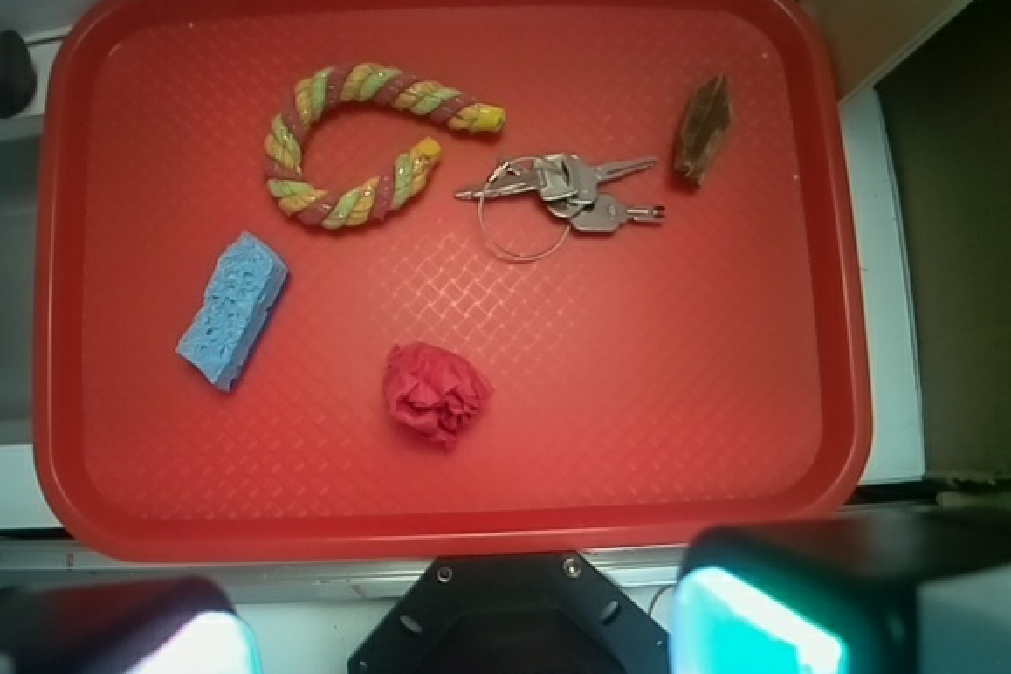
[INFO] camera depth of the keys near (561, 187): 28.9 cm.
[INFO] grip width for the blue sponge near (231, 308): 3.0 cm.
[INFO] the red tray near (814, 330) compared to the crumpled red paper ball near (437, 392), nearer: The crumpled red paper ball.
